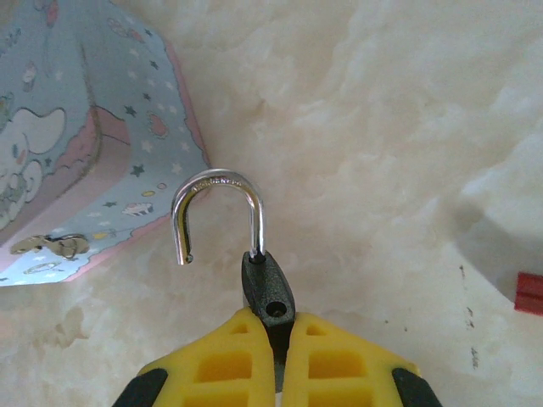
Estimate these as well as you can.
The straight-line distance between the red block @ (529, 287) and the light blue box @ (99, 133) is 7 in.
